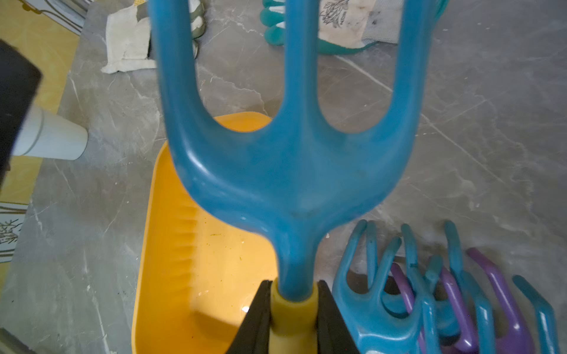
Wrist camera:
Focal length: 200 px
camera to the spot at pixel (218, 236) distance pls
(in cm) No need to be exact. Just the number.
26
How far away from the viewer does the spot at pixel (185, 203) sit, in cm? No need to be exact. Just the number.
25
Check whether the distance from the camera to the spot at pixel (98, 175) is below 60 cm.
Yes.
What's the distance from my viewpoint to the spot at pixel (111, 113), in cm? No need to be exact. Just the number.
40
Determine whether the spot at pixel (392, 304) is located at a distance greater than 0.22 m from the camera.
No.
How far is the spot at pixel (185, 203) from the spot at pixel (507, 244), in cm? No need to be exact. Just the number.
33
